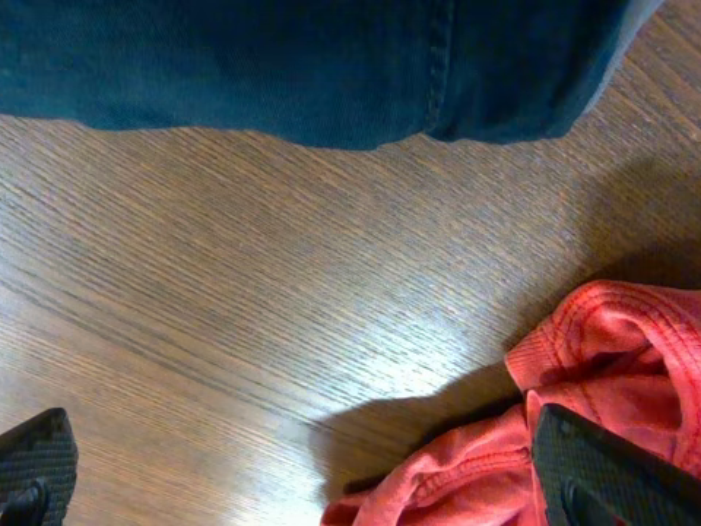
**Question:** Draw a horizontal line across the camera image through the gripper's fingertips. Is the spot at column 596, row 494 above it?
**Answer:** no

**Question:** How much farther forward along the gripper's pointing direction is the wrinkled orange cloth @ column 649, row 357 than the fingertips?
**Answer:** roughly 6 cm

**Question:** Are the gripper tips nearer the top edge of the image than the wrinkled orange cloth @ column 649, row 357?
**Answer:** no

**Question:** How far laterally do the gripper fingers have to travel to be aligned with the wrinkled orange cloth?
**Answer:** right: 12 cm

